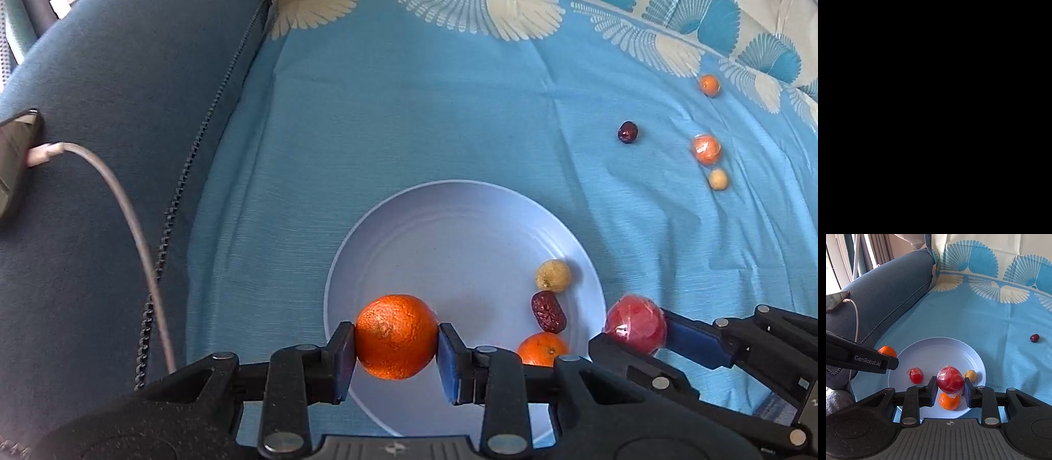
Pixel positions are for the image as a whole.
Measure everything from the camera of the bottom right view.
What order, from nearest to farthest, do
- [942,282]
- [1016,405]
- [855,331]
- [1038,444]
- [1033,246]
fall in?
[1038,444] → [1016,405] → [855,331] → [1033,246] → [942,282]

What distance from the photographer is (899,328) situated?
39.7 cm

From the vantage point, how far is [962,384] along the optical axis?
0.128m

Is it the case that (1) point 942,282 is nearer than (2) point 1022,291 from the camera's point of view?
No

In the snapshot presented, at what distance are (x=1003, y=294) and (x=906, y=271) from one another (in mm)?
384

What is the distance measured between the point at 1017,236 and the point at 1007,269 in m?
0.163

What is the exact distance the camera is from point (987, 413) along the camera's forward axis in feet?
0.208

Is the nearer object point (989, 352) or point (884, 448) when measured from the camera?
point (884, 448)

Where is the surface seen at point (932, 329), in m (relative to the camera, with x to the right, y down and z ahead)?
(-0.018, -0.049, 0.392)

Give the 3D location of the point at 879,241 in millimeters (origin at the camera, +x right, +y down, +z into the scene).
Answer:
(-428, -722, 697)

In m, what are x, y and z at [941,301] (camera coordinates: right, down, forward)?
(0.006, -0.166, 0.490)

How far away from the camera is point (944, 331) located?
385 millimetres

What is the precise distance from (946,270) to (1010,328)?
402 mm

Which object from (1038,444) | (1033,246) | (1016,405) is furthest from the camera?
(1033,246)

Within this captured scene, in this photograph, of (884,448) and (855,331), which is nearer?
(884,448)

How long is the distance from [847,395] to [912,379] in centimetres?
17.5

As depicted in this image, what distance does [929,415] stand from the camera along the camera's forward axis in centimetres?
23.2

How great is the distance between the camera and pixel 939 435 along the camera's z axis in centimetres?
4.9

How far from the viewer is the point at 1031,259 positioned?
0.392m

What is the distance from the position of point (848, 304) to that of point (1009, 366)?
413mm

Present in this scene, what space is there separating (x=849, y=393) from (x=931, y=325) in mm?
294

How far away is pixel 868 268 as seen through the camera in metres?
0.738

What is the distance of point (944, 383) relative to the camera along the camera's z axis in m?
0.128
